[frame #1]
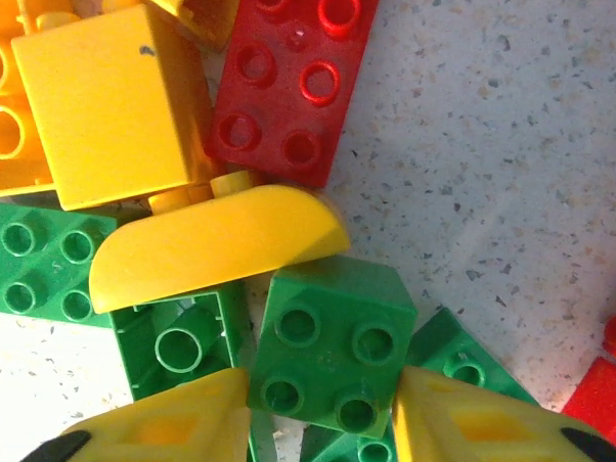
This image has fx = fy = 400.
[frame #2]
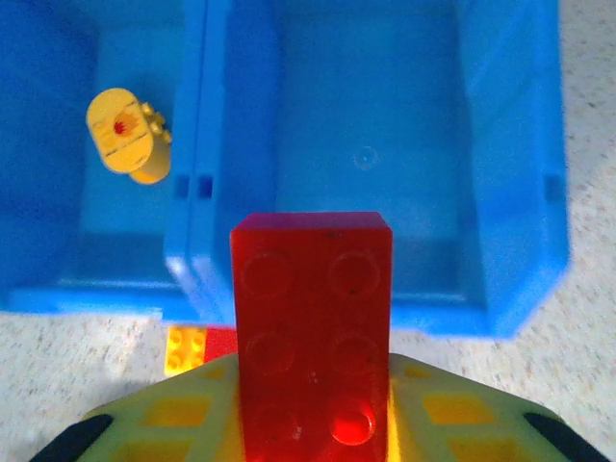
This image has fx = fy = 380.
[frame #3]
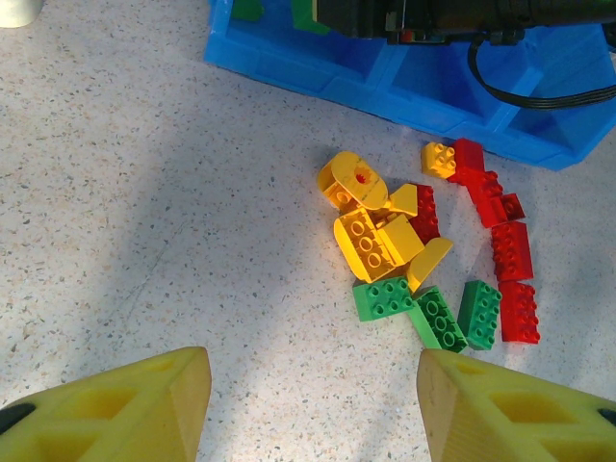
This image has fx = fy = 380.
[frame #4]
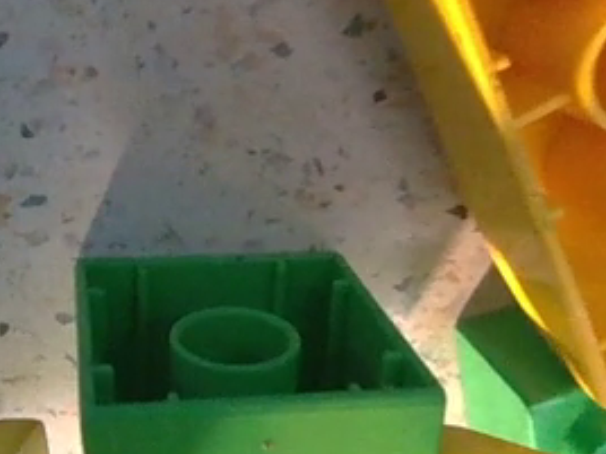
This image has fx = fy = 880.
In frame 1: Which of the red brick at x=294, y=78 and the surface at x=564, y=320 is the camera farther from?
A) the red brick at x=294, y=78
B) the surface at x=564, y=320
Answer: B
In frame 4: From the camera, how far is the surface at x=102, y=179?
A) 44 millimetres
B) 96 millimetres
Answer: B
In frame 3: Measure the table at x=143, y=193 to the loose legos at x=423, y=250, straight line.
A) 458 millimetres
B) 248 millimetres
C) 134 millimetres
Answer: B
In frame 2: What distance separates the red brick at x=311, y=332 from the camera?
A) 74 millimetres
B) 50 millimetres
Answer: A
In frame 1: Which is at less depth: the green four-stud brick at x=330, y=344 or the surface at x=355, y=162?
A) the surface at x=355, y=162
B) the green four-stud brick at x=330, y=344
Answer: B
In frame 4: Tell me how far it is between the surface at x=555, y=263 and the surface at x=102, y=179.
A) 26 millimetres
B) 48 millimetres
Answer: B
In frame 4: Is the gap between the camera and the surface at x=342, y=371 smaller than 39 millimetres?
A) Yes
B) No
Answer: B
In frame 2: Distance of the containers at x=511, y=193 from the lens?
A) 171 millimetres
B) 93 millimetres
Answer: A
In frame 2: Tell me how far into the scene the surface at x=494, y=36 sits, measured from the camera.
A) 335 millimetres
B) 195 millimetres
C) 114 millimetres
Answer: B
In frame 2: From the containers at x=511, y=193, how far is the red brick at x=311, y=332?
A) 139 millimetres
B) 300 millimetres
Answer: A
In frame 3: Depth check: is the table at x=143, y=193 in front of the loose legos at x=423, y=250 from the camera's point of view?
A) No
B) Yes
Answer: B
